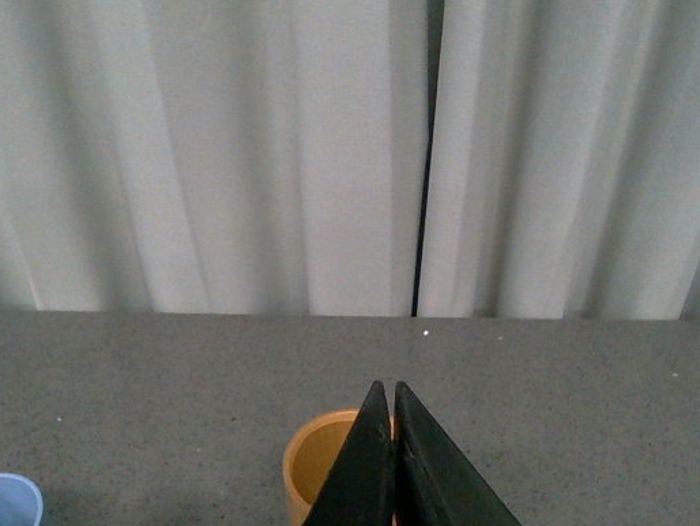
(1) What's the distance to point 199,495 from the camera position in inches? Format: JSON
Solution: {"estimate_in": 16.5}
(2) How far off is point 89,273 from whoever took this picture in inches? Format: JSON
Solution: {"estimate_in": 25.2}
(3) What's the depth to point 259,132 in inches? Format: JSON
Solution: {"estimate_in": 22.2}
(4) I'd like to know the distance between point 315,266 and point 169,172. Measure in inches. Format: JSON
Solution: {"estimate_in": 7.3}
